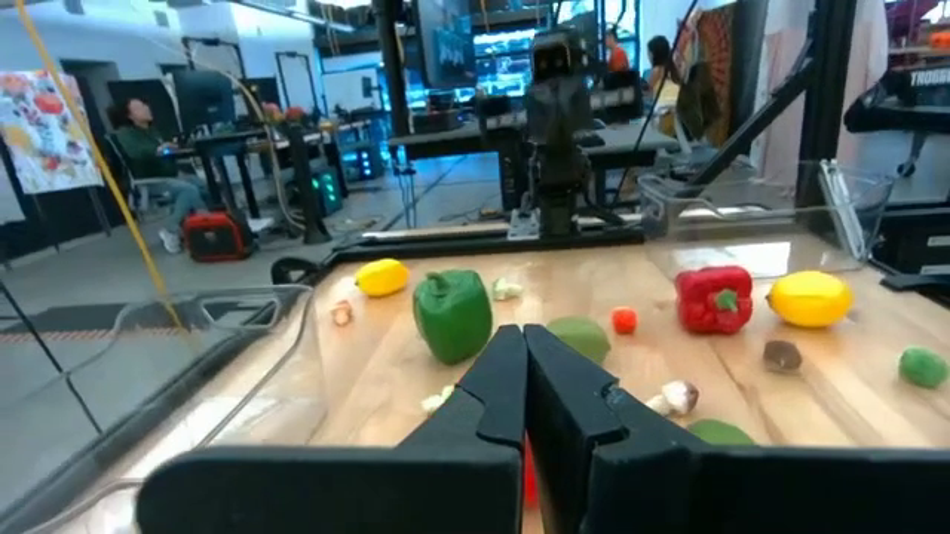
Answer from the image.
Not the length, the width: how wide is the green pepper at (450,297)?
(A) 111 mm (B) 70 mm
(B)
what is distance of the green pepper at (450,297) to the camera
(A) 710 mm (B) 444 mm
(B)
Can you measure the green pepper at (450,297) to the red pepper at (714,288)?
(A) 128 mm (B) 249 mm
(B)
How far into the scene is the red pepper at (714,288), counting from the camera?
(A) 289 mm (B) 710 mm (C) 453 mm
(C)
